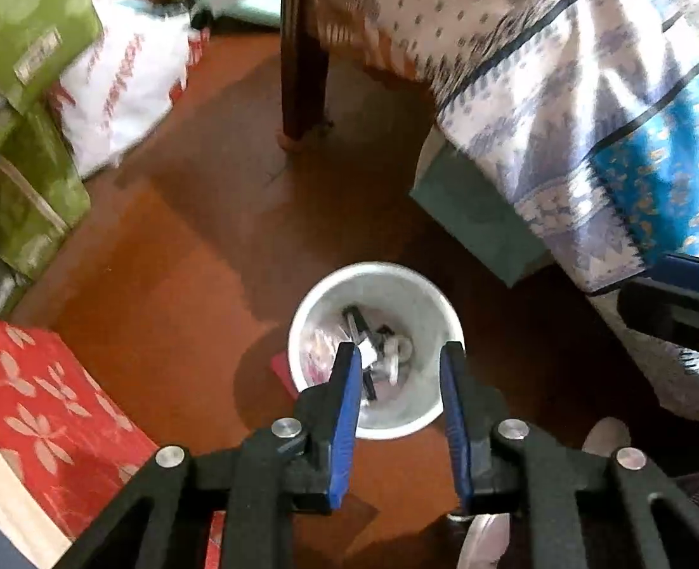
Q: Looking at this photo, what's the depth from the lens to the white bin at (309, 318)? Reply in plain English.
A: Depth: 16.2 in.
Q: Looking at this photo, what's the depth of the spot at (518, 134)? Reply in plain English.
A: Depth: 9.9 in.
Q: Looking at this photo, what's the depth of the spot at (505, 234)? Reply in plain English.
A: Depth: 21.9 in.
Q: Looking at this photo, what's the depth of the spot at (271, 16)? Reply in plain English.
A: Depth: 26.2 in.
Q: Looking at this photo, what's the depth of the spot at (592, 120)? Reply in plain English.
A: Depth: 9.1 in.
